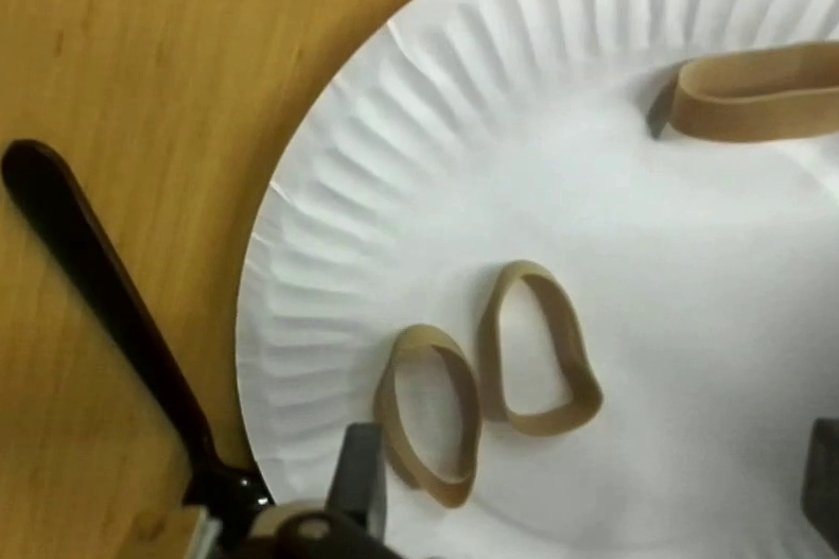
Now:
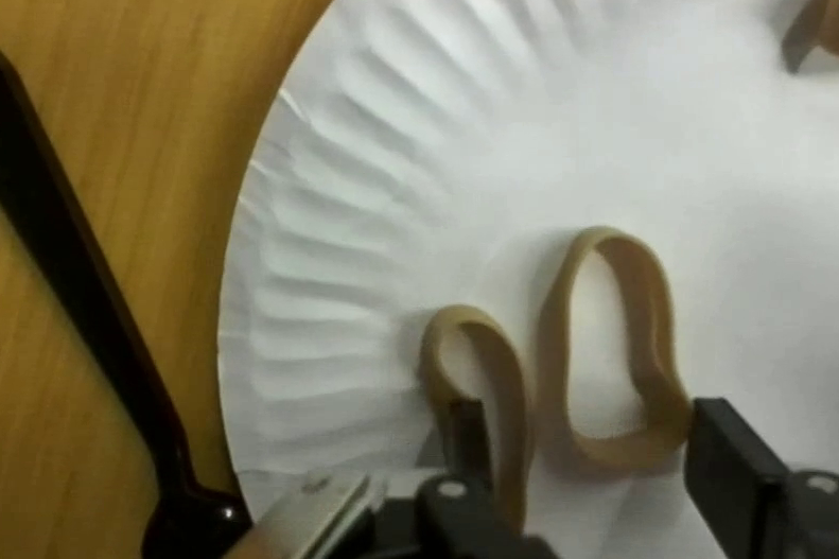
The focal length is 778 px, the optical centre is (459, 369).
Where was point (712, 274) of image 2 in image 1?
[604, 292]
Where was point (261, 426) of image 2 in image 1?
[273, 425]
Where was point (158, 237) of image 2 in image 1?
[182, 283]
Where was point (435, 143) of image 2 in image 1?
[389, 208]
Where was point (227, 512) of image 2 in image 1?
[244, 482]
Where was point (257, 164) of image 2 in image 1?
[257, 237]
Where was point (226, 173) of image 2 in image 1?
[231, 234]
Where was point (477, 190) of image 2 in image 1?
[423, 240]
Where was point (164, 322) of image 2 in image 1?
[190, 345]
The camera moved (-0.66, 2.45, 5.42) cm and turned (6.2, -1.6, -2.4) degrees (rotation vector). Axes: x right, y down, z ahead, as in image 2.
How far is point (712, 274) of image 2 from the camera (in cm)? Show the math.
Match in image 1: (604, 292)
Lens distortion: small
Without the rotation = (604, 292) rotated by (-6.2, 1.6, 2.4) degrees = (627, 383)
Disparity in y = 383 − 274 = 109 px
Pixels from centre = 383 − 369 = 14 px
Depth = (focal length × move down − pixels from centre × move ahead) ÷ disparity = (778 × 2.45 − 14 × 5.42) ÷ 109 = (1906.1 − 75.88) ÷ 109 = 1830.22 ÷ 109 = 16.8 cm
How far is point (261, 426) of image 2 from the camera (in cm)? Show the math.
Match in image 1: (273, 425)
Lens distortion: small
Without the rotation = (273, 425) rotated by (-6.2, 1.6, 2.4) degrees = (290, 502)
Disparity in y = 502 − 426 = 76 px
Pixels from centre = 502 − 369 = 133 px
Depth = (focal length × move down − pixels from centre × move ahead) ÷ disparity = (778 × 2.45 − 133 × 5.42) ÷ 76 = (1906.1 − 720.86) ÷ 76 = 1185.24 ÷ 76 = 15.6 cm
